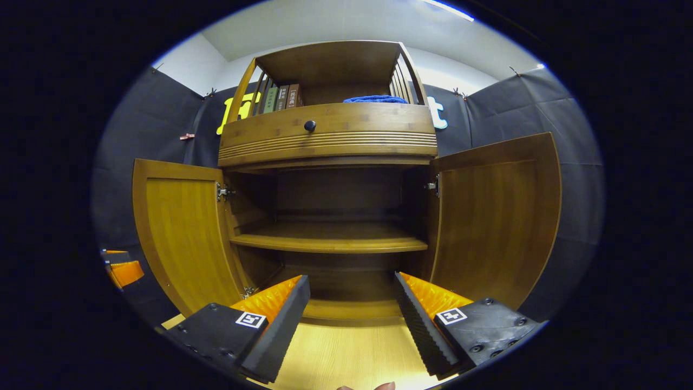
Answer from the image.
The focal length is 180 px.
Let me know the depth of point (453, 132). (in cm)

91.3 cm

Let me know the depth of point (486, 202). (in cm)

18.6 cm

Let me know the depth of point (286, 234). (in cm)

48.4 cm

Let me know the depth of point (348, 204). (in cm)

69.9 cm

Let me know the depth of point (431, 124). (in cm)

33.0 cm

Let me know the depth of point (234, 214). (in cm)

41.3 cm

